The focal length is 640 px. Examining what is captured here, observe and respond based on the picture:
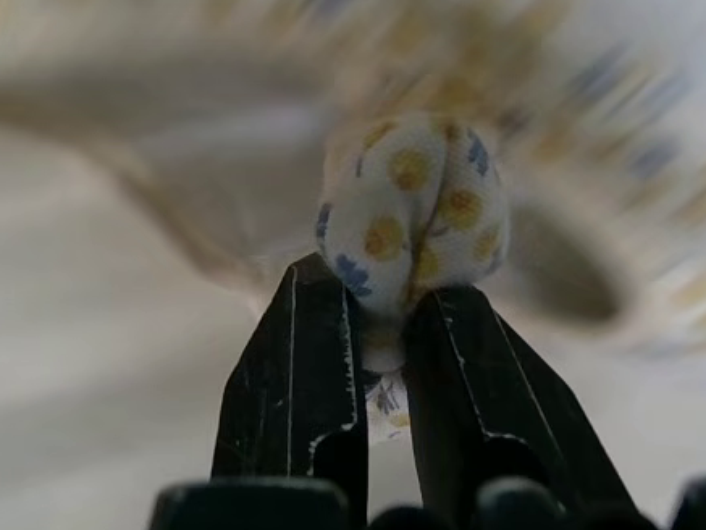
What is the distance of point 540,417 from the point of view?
0.219 ft

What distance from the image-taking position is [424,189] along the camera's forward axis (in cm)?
8.0

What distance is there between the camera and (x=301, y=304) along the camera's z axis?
0.078 metres

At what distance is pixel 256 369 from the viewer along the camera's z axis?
68 millimetres

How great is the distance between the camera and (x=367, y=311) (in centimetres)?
8.3

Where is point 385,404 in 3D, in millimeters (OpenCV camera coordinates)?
(5, 20, 93)

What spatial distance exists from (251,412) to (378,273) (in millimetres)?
26

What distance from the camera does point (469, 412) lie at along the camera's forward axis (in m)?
0.067

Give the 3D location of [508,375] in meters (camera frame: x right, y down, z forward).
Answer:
(0.017, 0.012, 0.072)

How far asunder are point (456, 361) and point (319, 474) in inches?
0.85

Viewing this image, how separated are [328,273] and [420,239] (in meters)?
0.013

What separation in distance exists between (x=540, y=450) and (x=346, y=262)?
0.104 feet

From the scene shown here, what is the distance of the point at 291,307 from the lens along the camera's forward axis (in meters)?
0.077

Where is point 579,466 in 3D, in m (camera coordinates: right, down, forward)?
(0.022, 0.019, 0.062)

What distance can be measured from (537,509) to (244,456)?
2.7 centimetres

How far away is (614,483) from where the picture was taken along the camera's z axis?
0.062 m

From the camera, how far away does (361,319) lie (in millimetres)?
84
